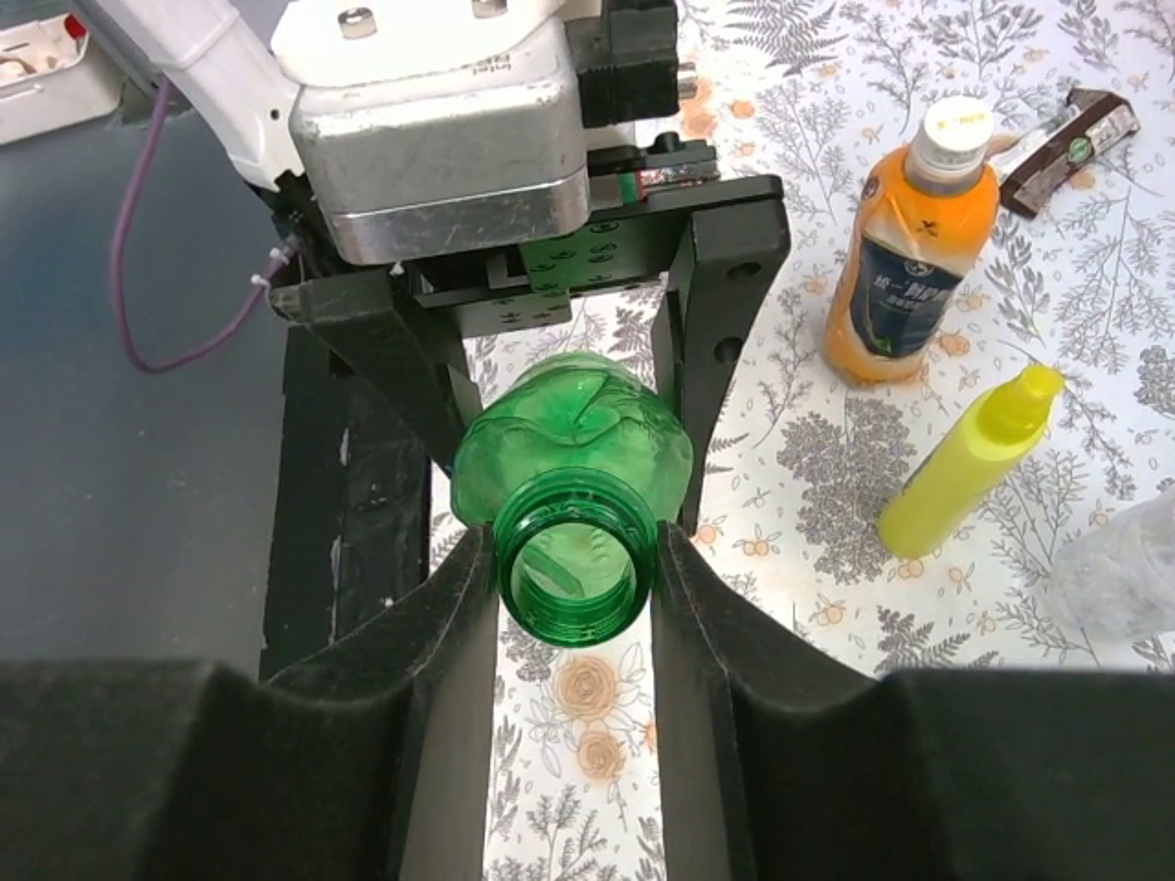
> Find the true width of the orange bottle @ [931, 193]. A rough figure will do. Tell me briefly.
Around 62 mm across.
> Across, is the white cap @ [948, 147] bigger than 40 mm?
no
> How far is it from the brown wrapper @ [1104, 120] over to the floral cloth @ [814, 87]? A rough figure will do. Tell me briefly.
The distance is about 217 mm.
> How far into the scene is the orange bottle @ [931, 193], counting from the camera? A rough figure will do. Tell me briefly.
Its depth is about 333 mm.
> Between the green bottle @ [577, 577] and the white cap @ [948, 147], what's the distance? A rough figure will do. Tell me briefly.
They're about 280 mm apart.
